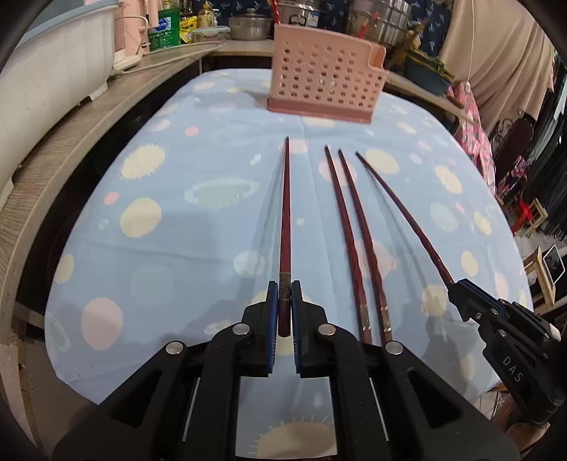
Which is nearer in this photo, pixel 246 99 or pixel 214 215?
pixel 214 215

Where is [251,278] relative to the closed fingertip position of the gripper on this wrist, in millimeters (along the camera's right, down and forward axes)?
(-25, 2, 33)

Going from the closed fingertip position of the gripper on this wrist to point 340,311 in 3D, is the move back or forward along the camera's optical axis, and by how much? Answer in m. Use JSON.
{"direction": "forward", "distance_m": 0.025}

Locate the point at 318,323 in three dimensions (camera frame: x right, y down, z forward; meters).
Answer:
(0.014, 0.040, 0.086)

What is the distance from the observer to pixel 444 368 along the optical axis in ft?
0.415

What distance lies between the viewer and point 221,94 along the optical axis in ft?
1.107

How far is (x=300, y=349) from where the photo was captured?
0.073 metres

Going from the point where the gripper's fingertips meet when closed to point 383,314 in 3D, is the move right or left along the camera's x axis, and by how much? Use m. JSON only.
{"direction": "right", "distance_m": 0.080}

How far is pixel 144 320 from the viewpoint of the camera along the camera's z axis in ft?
0.428

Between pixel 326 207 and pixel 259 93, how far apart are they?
287 millimetres

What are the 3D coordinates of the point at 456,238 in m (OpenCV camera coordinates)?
(0.217, 0.010, 0.212)

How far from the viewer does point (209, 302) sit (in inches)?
5.83

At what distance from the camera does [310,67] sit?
248 mm

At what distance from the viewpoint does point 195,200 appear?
0.646ft

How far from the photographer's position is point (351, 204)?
21.7 centimetres

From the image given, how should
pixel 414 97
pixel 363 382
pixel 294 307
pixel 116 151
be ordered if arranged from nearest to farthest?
pixel 363 382
pixel 294 307
pixel 116 151
pixel 414 97

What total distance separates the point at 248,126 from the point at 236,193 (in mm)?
128

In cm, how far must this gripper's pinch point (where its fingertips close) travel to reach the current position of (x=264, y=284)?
3.5

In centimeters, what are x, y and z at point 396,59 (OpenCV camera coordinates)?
(51.6, -78.3, 67.2)

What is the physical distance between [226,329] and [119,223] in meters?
0.176

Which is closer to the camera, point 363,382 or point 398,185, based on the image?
point 363,382

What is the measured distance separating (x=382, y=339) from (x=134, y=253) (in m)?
0.219

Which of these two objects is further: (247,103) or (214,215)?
(247,103)

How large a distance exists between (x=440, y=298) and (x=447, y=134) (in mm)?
491

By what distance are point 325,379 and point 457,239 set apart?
22.8cm

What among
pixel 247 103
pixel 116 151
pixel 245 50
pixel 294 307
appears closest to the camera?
pixel 294 307

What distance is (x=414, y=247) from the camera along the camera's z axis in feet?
0.646
